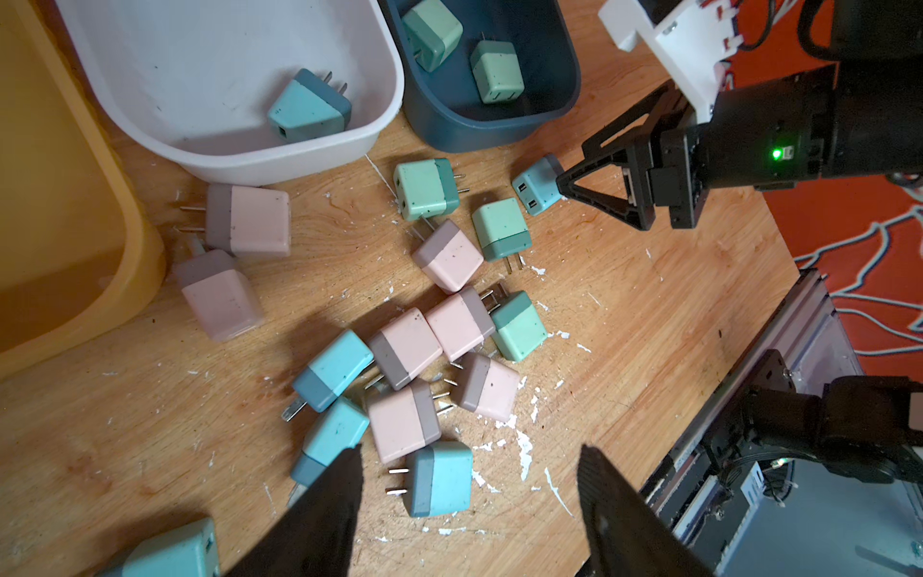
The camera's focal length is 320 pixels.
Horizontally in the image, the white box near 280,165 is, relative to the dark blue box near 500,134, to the left.
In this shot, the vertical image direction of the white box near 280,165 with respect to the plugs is up.
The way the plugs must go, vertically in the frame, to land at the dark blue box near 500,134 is up.
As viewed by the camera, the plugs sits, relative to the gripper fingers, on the left.
